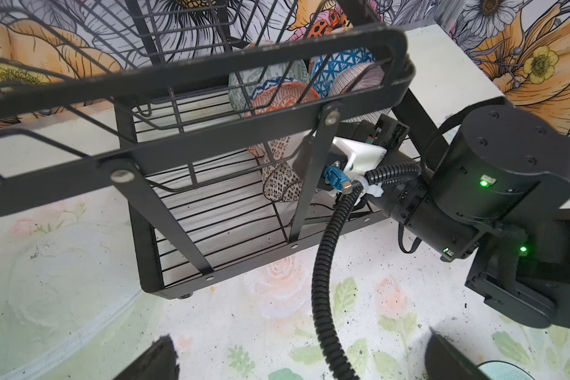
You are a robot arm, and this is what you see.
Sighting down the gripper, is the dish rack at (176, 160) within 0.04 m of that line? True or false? false
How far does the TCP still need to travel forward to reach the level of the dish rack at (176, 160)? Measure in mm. 50 mm
